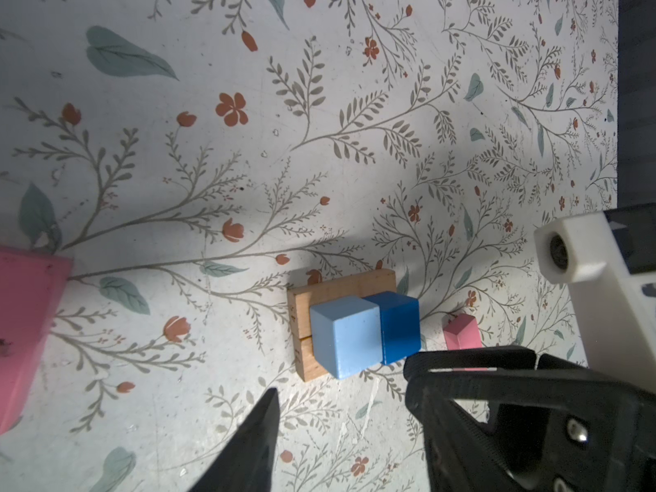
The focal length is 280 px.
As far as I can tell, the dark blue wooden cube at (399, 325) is 15.7 cm from the camera.
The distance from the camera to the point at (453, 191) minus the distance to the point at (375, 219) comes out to 3.7 cm.
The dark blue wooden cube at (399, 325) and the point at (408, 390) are 3.7 cm apart.
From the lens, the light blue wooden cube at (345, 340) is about 14.1 cm away.
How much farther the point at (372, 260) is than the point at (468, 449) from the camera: 13.6 cm.
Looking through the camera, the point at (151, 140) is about 13.8 cm away.
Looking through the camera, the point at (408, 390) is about 12.6 cm away.
